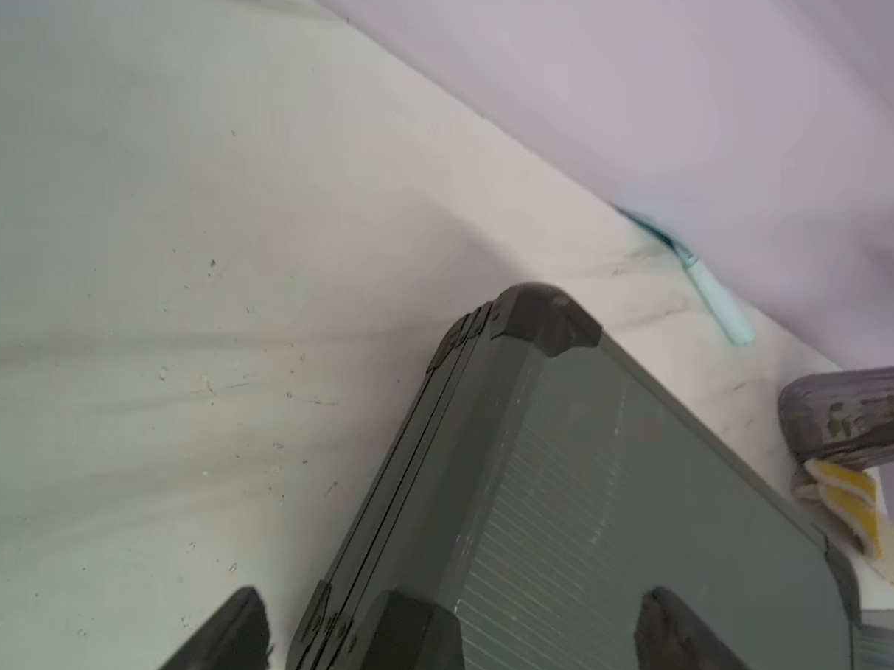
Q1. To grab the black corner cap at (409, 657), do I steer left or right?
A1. Left.

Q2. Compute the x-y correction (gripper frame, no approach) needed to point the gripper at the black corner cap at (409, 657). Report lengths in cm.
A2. 1.9 cm to the left / 8.3 cm down.

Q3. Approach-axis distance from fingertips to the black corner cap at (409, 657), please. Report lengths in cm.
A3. 4.4 cm.

